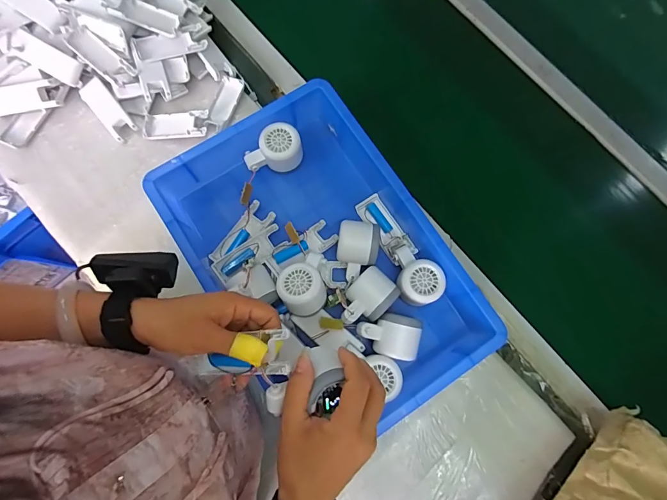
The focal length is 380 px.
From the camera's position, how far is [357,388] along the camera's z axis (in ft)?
1.05

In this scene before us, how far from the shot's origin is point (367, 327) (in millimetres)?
480

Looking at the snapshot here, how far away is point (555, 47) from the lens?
669 mm

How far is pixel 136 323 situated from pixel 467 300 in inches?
14.91

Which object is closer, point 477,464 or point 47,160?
point 477,464

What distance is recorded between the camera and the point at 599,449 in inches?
17.53

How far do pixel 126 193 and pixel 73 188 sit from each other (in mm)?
85

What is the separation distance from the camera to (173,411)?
29.8 cm

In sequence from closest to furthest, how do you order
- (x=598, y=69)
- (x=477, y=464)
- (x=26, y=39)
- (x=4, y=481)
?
(x=4, y=481) < (x=477, y=464) < (x=26, y=39) < (x=598, y=69)

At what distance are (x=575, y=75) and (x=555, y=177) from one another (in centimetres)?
22.7

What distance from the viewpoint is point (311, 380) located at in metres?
0.33

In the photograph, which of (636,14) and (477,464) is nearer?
(477,464)

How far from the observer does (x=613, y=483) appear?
412 millimetres

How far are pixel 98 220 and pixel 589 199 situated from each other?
0.73m

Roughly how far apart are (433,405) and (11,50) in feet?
2.63

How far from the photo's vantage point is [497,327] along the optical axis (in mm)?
472

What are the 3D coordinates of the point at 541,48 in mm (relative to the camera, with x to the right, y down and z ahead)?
(367, -355, 669)

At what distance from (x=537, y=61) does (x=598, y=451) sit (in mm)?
608

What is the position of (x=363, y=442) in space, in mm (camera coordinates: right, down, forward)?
(25, 157, 309)

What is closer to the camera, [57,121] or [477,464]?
[477,464]

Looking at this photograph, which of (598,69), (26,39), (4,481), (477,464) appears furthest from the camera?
(598,69)

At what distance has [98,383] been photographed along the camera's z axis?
267 mm

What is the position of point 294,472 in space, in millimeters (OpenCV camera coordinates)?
(-32, 179, 306)
